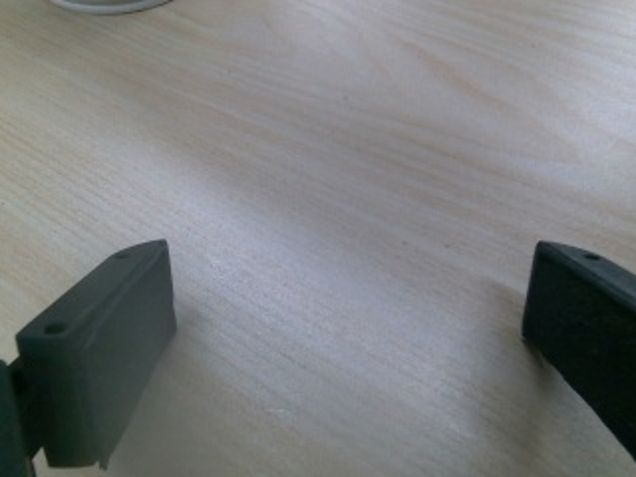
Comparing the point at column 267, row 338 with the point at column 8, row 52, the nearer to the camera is the point at column 267, row 338.
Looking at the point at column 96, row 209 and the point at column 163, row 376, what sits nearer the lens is the point at column 163, row 376.
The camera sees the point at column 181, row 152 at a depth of 127 mm.
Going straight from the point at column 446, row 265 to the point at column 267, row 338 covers 48 mm.
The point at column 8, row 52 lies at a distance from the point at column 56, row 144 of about 49 mm.
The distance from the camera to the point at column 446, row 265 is 110 mm.
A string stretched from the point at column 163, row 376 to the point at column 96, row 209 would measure 51 mm.
